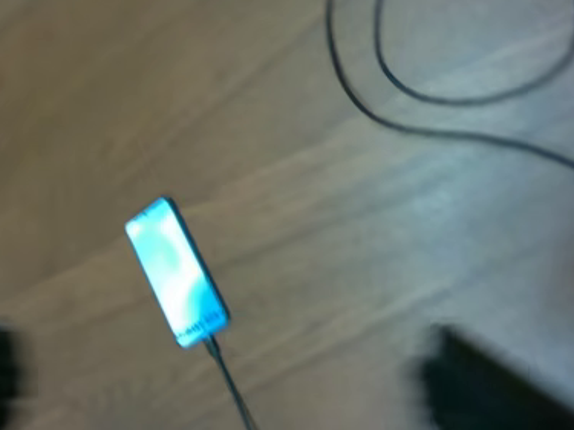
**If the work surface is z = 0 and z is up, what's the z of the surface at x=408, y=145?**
0.0 inches

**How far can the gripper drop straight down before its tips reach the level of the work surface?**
15.4 inches

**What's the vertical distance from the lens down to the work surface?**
18.7 inches

